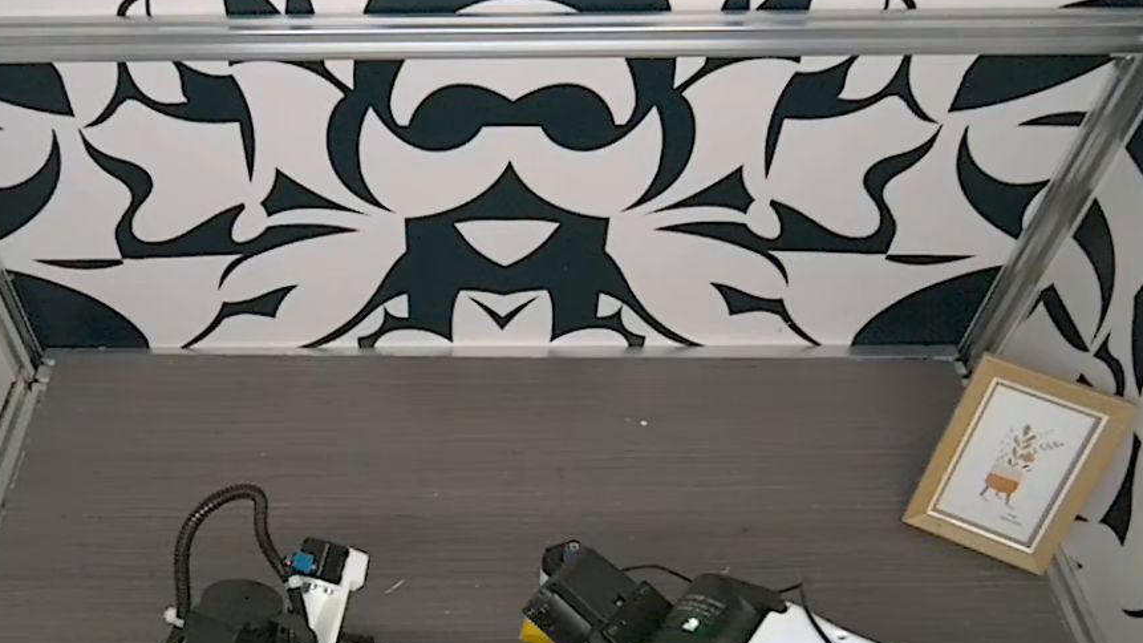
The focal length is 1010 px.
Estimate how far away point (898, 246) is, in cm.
116.5
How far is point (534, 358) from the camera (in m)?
1.234
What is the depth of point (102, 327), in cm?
122.4
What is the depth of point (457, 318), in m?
1.237
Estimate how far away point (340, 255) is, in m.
1.161
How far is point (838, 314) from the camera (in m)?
1.231
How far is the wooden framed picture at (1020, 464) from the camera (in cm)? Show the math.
Opposite edges: (985, 553), (1056, 376)
Actual size: about 19.1 cm
Apparent size = sqrt((1056 - 985)^2 + (553 - 376)^2) = 191 px
Depth = focal length * actual size / apparent size = 1010 * 19.1 / 191 = 101.0 cm
